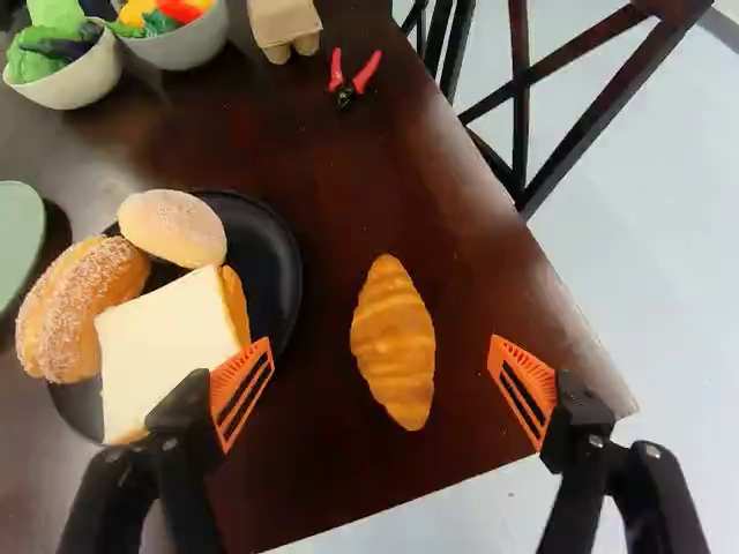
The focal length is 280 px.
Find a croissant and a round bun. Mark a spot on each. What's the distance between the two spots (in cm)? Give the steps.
Croissant: at (393, 339), depth ≈ 20.5 cm
Round bun: at (174, 226), depth ≈ 24.2 cm
Gap in the image plane ≈ 21.3 cm
Depth gap = 24.2 - 20.5 = 3.7 cm
Straight-line distance = sqrt(gap in the image plane^2 + depth gap^2) = sqrt(21.3^2 + 3.7^2) = 21.6 cm
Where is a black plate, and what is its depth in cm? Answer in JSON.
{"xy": [274, 260], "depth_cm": 28.1}
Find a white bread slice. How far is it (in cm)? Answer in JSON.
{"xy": [168, 339], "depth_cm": 21.4}
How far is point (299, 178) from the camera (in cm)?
33.0
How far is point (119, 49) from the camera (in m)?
0.411
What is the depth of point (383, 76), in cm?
39.3
